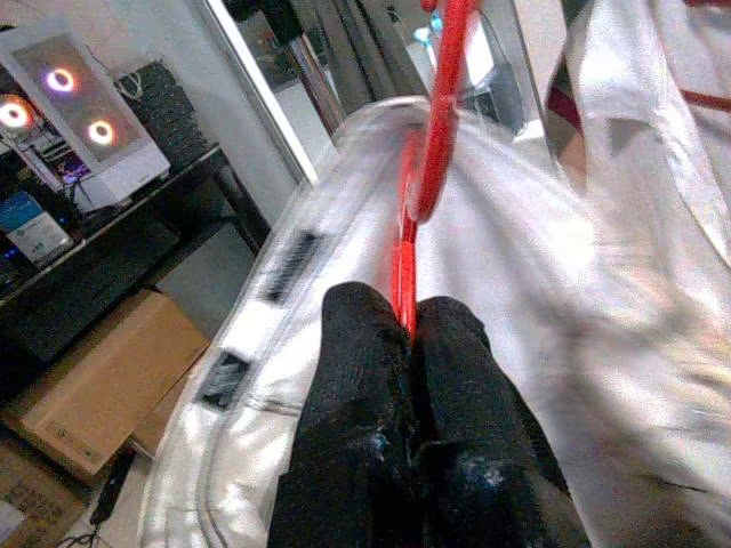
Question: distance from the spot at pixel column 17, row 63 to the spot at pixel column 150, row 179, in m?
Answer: about 0.372 meters

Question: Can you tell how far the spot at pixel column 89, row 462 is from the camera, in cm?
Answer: about 111.6 centimeters

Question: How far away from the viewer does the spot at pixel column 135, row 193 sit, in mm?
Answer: about 1257 millimeters

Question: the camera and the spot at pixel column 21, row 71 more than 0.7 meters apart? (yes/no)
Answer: yes

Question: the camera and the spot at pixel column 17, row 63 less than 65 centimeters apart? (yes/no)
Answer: no

